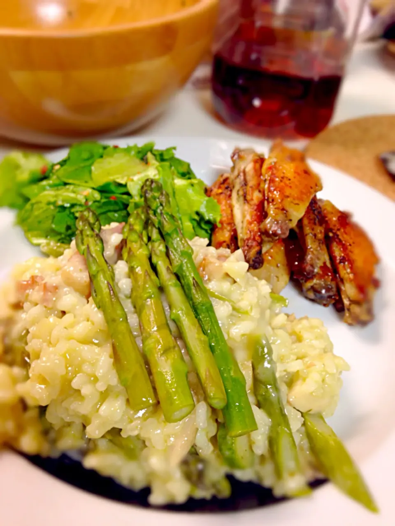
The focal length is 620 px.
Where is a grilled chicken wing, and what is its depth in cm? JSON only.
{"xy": [351, 264], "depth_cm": 32.2}
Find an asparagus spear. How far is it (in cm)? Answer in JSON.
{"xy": [203, 310], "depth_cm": 26.4}
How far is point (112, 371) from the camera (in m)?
0.256
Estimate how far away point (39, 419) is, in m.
0.267
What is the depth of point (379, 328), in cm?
31.1
